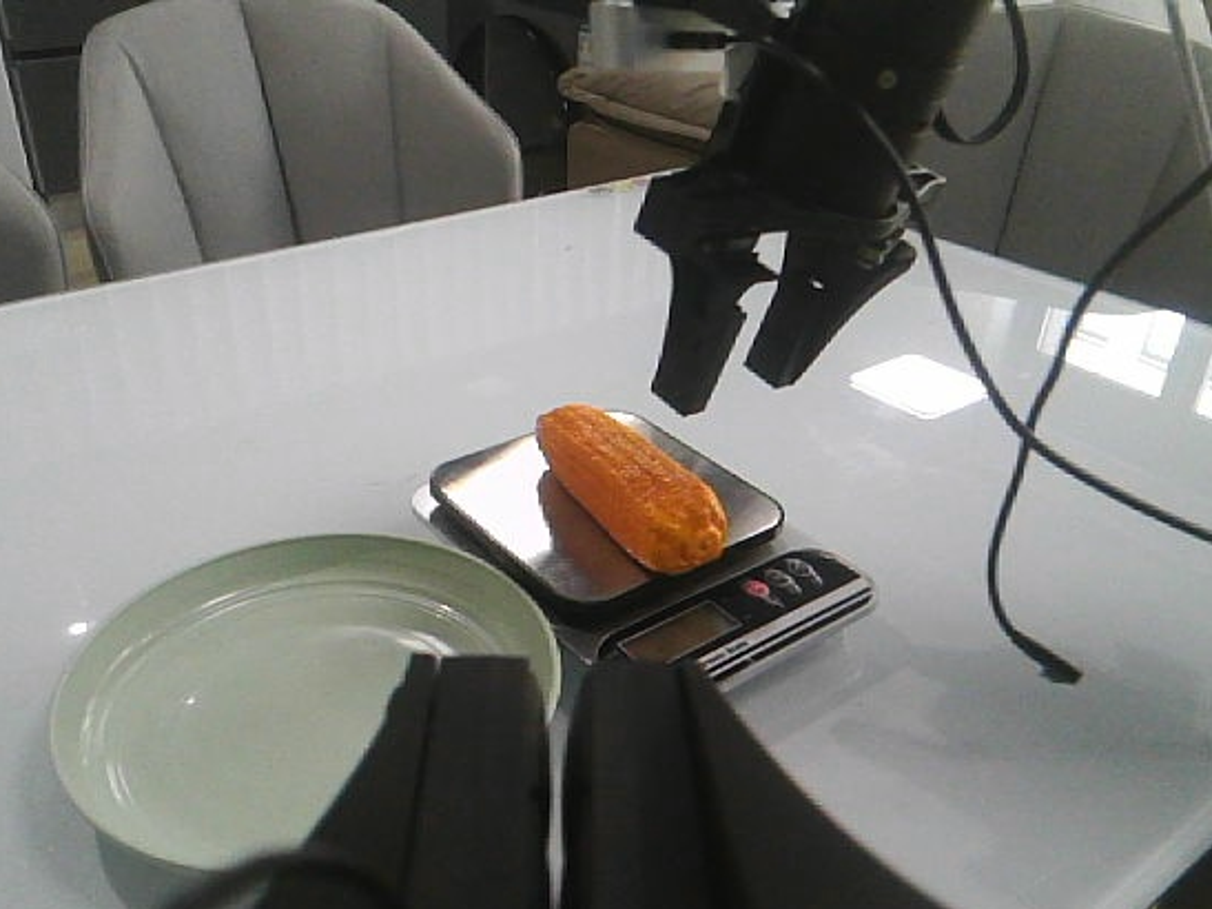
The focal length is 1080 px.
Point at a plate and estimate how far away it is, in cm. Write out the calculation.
Location: (218, 710)
Endpoints: (71, 795), (500, 573)
Size in pixels = sqrt((500 - 71)**2 + (795 - 573)**2) = 483 px
Actual size ~ 19.5 cm
Depth = focal length * actual size / size in pixels = 1080 * 19.5 / 483 = 43.6 cm
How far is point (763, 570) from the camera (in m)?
0.513
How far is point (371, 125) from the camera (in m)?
1.233
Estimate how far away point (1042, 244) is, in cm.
114.5
